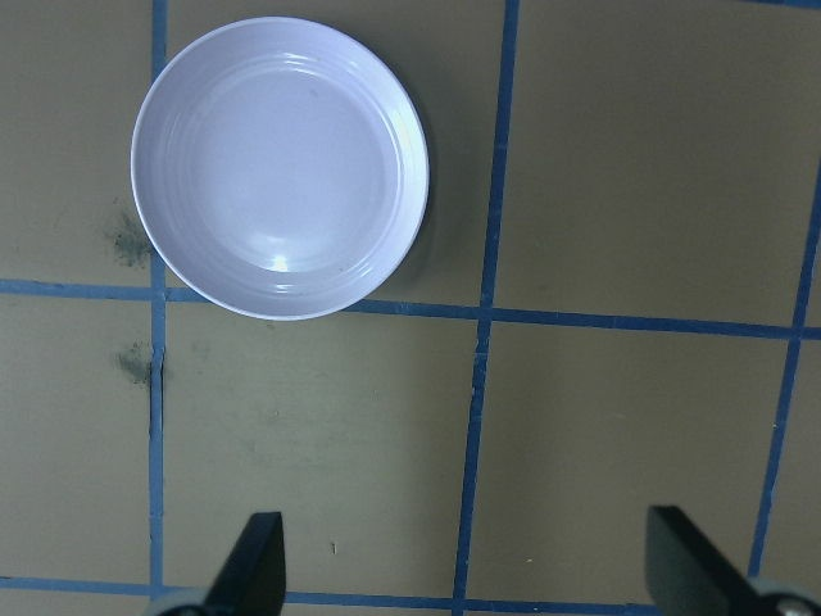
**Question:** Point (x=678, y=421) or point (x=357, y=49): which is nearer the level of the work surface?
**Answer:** Point (x=678, y=421).

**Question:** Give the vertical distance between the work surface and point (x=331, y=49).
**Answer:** 1.6 centimeters.

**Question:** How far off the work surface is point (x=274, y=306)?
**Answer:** 2.0 centimeters.

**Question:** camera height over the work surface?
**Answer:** 43.7 centimeters.

